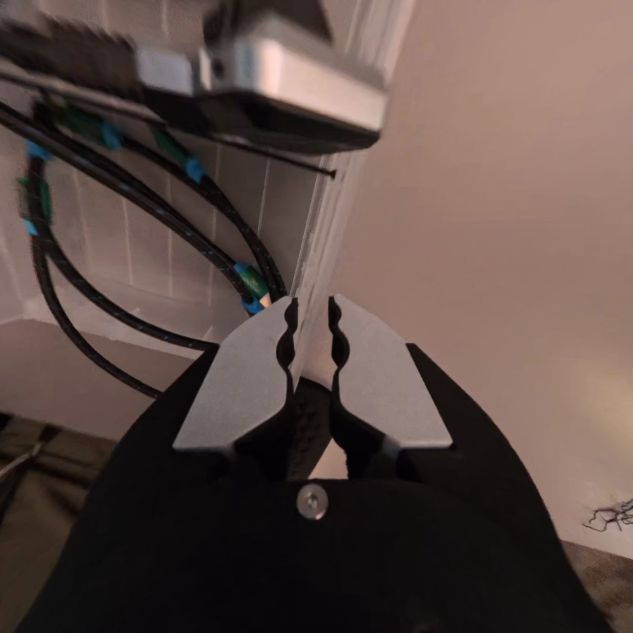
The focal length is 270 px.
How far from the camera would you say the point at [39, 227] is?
The point at [39, 227] has a depth from the camera of 15.8 cm.
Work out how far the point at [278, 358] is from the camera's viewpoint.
The photo places the point at [278, 358] at a depth of 9.3 cm.
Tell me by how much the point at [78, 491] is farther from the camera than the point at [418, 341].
The camera's distance to the point at [78, 491] is greater than its distance to the point at [418, 341] by 11.5 cm.
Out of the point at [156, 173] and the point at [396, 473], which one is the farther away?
Of the point at [156, 173] and the point at [396, 473], the one farther from the camera is the point at [156, 173].
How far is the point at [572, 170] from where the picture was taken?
Seen from the camera, the point at [572, 170] lies at a depth of 16.9 cm.
